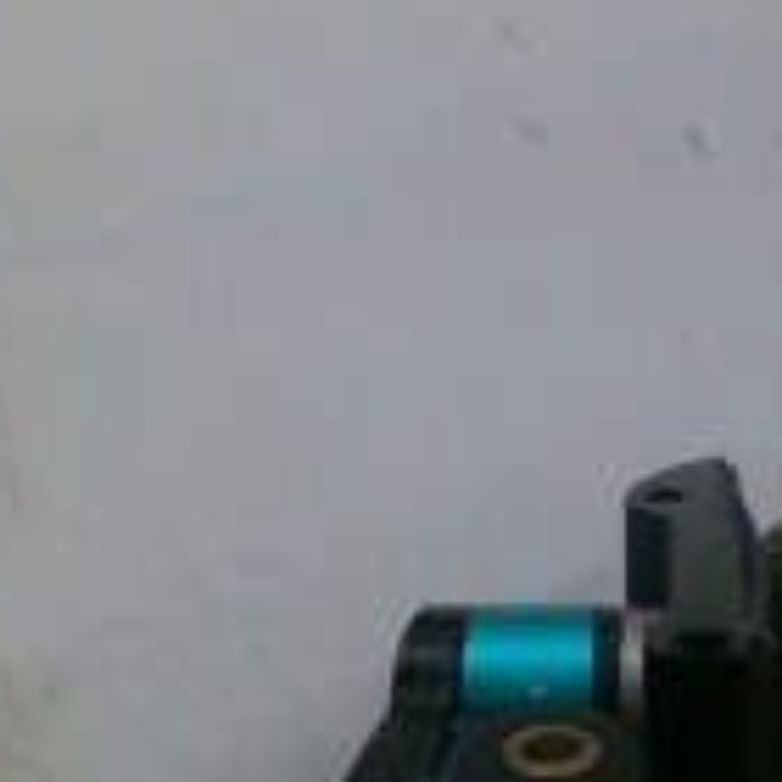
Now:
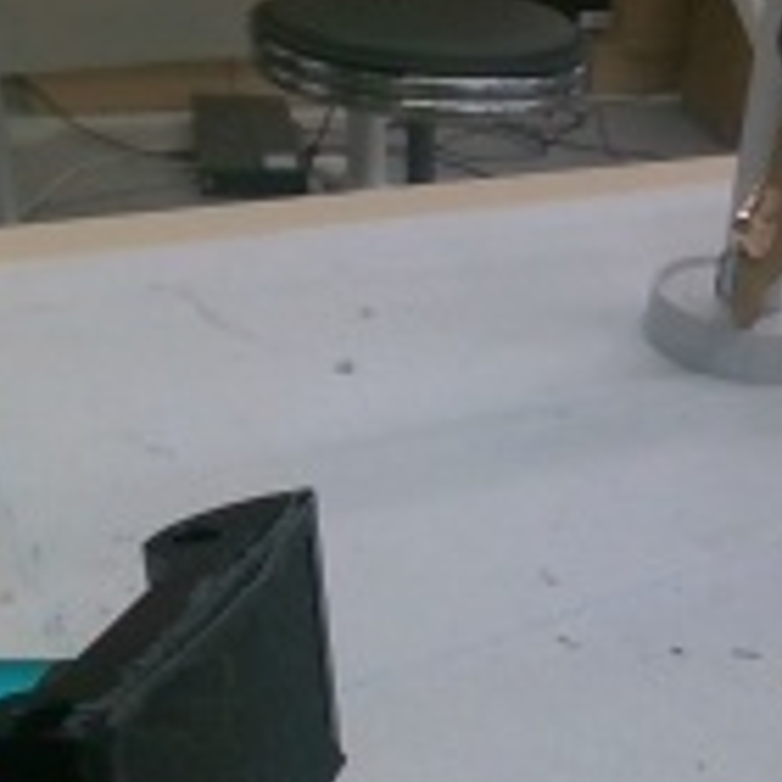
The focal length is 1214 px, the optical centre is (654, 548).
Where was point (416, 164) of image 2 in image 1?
out of view
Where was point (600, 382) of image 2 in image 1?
out of view
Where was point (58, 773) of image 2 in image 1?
on the gripper
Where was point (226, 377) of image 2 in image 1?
out of view
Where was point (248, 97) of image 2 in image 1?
out of view
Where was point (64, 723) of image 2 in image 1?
on the gripper
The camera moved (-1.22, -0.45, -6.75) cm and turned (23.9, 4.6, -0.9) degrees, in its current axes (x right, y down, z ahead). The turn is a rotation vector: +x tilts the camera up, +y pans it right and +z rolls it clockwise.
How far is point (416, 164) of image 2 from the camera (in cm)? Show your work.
In image 1: out of view, so can't triangulate
Depth by eye ≈ 121.6 cm
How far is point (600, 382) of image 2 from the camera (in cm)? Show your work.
In image 1: out of view, so can't triangulate
Depth by eye ≈ 32.6 cm
